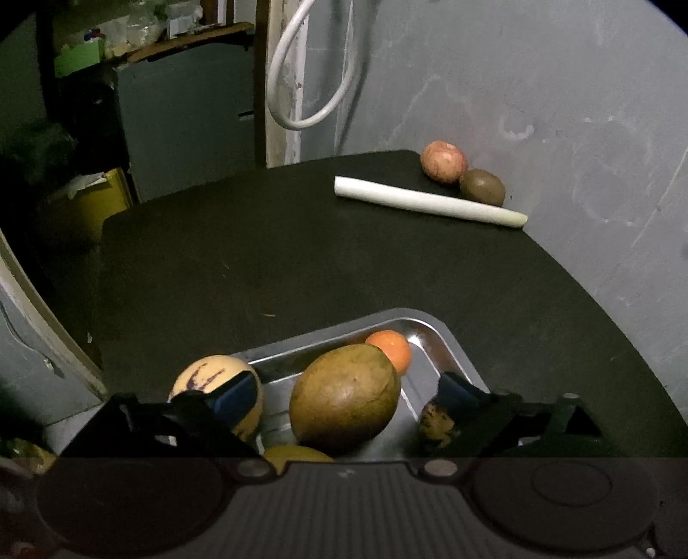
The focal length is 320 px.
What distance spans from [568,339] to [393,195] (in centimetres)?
24.0

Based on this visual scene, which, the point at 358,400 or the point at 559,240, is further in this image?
the point at 559,240

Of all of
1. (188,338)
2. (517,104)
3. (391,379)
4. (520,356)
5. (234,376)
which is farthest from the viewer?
(517,104)

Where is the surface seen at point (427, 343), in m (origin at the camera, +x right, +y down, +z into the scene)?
(0.059, 0.034, 0.230)

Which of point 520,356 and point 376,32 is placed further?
point 376,32

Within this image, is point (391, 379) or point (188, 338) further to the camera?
point (188, 338)

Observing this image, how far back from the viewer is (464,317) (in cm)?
25.6

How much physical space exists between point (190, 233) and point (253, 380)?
0.208 m

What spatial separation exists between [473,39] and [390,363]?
1.436 ft

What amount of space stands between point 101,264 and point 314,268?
0.215 meters

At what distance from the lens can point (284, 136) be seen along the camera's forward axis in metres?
0.634

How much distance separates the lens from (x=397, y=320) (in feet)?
0.750

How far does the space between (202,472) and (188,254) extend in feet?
0.827

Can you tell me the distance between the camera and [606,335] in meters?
0.266

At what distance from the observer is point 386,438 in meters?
0.183

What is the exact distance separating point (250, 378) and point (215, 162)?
100.0 cm

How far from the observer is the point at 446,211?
13.54 inches

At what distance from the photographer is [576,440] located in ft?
0.197

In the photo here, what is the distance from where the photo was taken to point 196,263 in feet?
0.849

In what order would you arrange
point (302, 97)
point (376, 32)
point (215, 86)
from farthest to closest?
1. point (215, 86)
2. point (302, 97)
3. point (376, 32)

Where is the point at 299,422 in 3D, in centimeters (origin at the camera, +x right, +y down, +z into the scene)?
(-2.4, 6.2, 15.0)

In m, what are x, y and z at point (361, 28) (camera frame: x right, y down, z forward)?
(0.027, -0.519, 0.451)

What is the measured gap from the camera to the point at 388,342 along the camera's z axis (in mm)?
195
